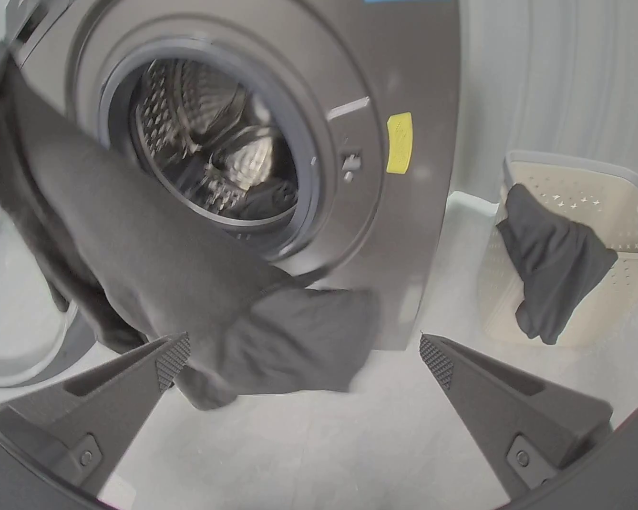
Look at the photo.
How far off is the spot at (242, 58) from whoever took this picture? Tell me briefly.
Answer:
0.166 metres or so.
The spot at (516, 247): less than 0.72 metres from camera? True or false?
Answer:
true
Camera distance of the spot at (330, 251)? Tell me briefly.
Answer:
Roughly 0.332 metres from the viewpoint.
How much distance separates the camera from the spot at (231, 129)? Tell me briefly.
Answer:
0.505 metres, roughly.
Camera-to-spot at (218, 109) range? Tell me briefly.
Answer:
0.473 metres, roughly.
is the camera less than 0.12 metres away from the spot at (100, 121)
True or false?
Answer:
false
